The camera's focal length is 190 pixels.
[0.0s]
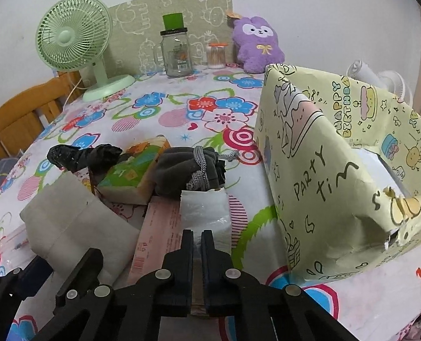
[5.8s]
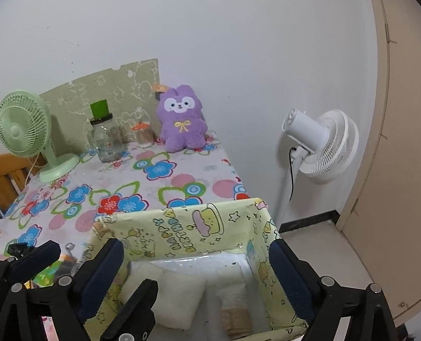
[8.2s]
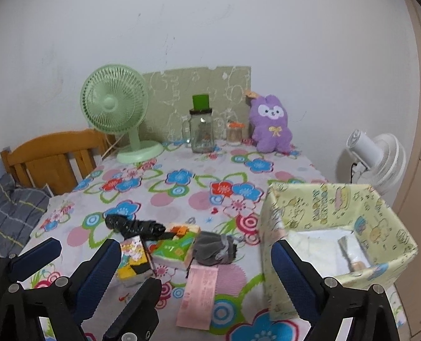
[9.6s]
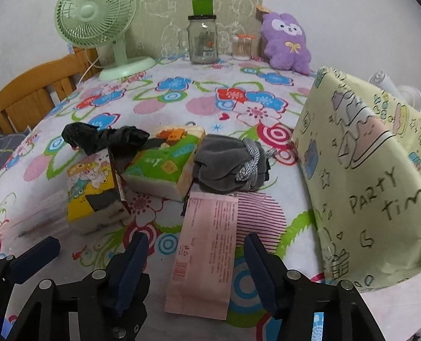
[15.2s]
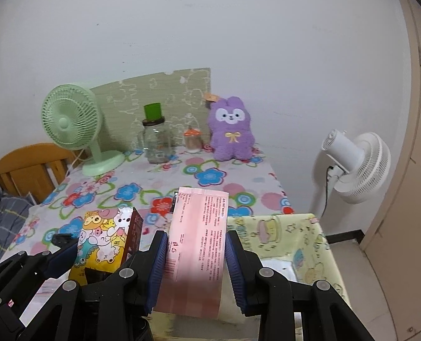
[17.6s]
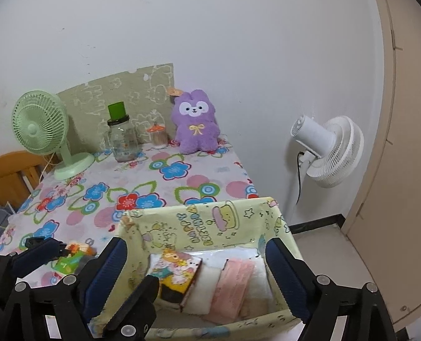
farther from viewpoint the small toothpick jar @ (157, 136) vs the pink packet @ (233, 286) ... the small toothpick jar
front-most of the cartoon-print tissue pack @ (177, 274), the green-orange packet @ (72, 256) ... the cartoon-print tissue pack
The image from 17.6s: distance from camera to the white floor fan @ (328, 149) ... 59 cm
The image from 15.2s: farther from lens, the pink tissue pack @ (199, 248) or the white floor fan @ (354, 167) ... the white floor fan
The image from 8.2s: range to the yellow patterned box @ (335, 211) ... 26 cm
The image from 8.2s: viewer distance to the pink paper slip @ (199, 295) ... 20 cm
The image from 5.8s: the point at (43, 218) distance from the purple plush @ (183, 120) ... 46 cm
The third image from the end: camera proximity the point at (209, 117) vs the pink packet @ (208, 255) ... the pink packet @ (208, 255)
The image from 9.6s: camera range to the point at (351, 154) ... 9 cm
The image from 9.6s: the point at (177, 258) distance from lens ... 11 cm
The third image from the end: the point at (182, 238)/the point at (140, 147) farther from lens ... the point at (140, 147)
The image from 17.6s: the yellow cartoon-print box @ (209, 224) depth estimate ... 24 cm
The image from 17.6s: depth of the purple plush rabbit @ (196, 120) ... 56 cm
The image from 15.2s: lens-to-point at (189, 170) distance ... 55 cm
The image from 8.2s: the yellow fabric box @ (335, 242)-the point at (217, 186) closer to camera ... the yellow fabric box @ (335, 242)
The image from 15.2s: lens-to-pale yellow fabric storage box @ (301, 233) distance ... 24 cm
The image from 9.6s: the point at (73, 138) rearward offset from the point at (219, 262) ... 6 cm
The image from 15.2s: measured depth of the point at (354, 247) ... 102 cm
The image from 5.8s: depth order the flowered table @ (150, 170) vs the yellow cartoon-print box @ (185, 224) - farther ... the flowered table
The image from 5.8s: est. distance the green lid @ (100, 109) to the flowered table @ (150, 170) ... 24 cm
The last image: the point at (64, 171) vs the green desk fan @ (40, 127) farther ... the point at (64, 171)
